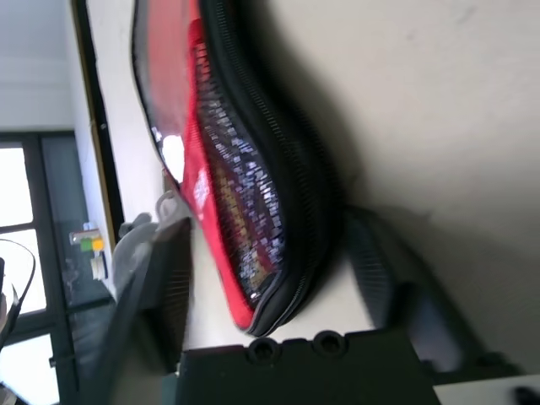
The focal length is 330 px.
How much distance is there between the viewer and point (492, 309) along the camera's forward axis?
0.317 feet

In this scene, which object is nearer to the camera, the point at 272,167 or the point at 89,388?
the point at 89,388

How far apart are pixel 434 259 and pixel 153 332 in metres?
0.09

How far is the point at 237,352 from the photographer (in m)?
0.06

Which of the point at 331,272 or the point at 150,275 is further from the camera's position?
the point at 331,272

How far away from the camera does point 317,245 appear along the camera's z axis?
0.438ft

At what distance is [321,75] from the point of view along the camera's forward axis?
0.471ft

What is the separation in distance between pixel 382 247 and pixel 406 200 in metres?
0.03

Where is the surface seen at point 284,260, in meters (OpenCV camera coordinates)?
(0.008, 0.023, 0.133)

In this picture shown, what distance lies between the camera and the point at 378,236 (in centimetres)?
10.2

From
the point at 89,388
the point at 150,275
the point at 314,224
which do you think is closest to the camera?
the point at 89,388

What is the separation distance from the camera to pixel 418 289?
0.08 meters

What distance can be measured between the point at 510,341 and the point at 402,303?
0.04 meters

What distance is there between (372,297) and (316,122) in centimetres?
8.1

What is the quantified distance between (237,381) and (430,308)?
0.05 m

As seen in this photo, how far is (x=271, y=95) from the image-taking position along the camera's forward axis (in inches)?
5.40

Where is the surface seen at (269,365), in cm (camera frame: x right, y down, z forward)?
(0.1, 3.0, 6.0)

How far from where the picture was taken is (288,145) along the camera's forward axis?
129 millimetres

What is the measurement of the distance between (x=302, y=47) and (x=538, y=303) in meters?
0.13

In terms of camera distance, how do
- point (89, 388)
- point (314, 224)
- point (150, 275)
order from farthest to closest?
point (314, 224)
point (150, 275)
point (89, 388)

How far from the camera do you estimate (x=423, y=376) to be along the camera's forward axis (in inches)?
2.26

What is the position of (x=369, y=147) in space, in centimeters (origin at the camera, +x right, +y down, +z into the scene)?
(4.0, -2.1, 12.8)

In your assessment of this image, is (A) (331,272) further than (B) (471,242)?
Yes
